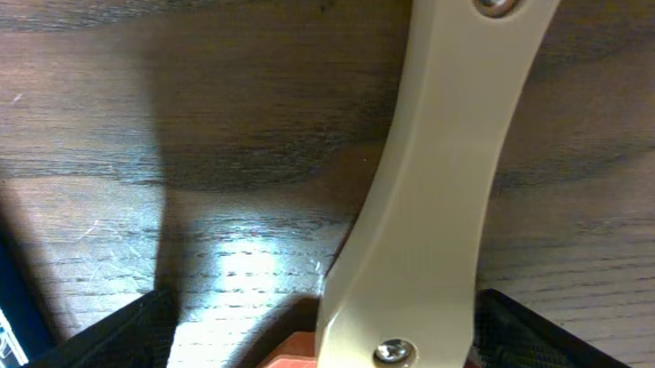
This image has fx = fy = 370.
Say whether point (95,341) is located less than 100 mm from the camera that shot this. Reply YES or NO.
YES
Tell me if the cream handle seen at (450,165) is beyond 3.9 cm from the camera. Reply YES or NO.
YES
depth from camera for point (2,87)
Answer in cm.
7.5 cm
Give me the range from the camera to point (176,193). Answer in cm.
8.5 cm
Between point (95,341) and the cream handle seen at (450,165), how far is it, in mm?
73 mm
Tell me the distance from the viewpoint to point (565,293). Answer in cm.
9.9 cm
